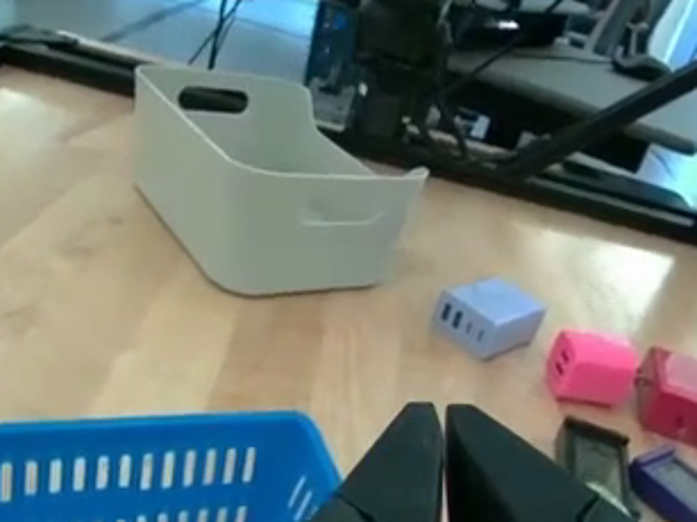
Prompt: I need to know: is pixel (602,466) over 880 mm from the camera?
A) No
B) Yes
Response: A

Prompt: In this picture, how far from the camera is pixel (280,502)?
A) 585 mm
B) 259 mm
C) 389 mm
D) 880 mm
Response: B

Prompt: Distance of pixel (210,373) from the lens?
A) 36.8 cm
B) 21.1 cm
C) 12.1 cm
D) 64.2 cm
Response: A

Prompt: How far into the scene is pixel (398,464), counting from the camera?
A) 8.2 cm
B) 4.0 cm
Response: A

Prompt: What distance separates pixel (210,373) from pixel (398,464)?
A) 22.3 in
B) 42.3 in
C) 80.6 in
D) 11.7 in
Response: D

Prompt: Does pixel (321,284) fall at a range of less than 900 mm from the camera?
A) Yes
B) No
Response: A

